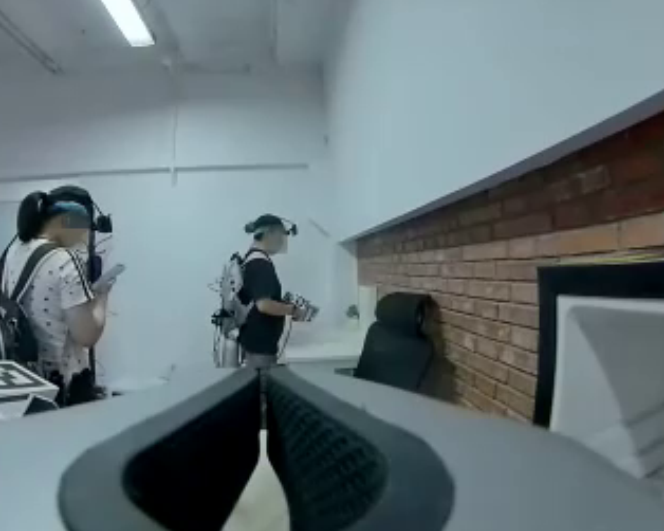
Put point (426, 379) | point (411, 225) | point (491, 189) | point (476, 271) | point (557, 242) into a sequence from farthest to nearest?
point (411, 225) > point (426, 379) > point (476, 271) > point (491, 189) > point (557, 242)

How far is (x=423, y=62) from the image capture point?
0.916 m

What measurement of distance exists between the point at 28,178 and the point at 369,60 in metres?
3.443

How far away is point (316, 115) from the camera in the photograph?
107.92 inches

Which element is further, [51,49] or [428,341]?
[51,49]

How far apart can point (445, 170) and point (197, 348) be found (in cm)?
246.9

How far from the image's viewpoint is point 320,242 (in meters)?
2.773

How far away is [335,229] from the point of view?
2728mm

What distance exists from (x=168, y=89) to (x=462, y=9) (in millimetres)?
2863

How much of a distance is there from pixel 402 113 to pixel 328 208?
5.480 ft

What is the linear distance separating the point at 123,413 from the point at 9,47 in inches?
165.28

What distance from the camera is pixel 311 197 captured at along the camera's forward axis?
9.066ft

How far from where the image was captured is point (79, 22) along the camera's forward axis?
1727mm

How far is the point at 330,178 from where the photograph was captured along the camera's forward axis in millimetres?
2733

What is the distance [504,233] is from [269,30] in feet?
8.341

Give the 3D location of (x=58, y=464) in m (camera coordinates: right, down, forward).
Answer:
(-0.051, 0.043, 0.046)

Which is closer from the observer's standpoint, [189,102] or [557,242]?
[557,242]

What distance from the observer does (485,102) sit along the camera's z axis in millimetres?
676

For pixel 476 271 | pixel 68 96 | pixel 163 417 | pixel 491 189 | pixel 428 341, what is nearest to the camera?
pixel 163 417

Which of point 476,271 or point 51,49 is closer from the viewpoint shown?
point 476,271

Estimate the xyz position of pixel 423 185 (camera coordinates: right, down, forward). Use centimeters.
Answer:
(31.7, -26.4, 106.7)

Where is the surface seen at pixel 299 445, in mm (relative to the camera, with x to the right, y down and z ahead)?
(-8, 55, 94)

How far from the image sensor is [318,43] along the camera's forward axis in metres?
2.354
